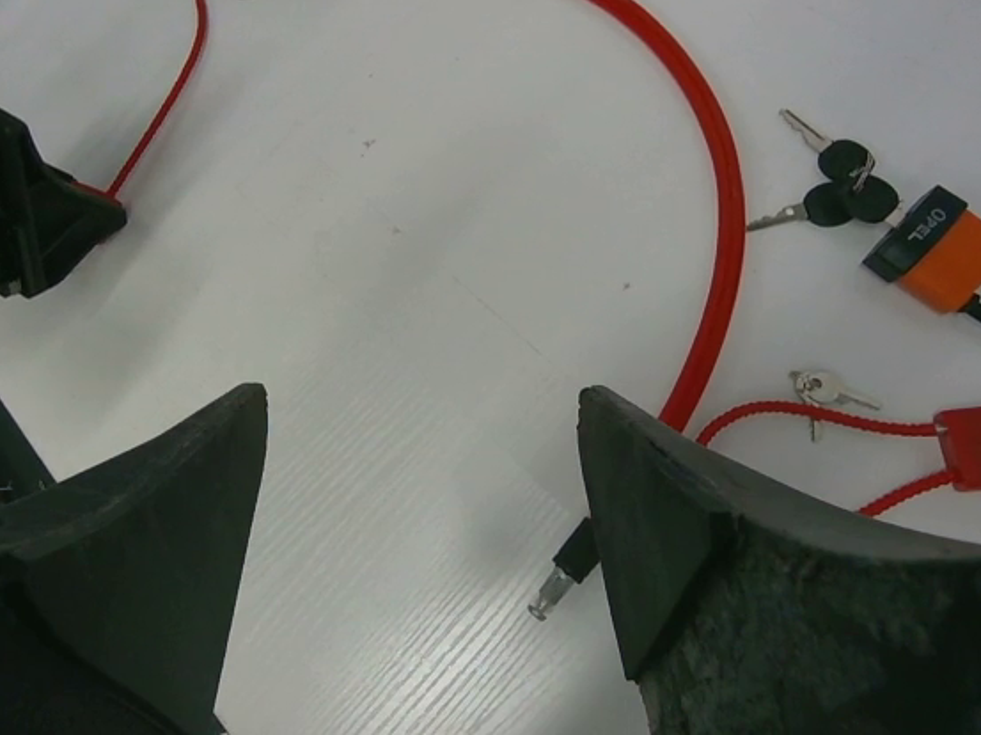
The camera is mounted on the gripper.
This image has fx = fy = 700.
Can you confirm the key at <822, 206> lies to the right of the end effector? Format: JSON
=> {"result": true}
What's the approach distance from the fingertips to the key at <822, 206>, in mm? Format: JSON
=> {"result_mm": 179}
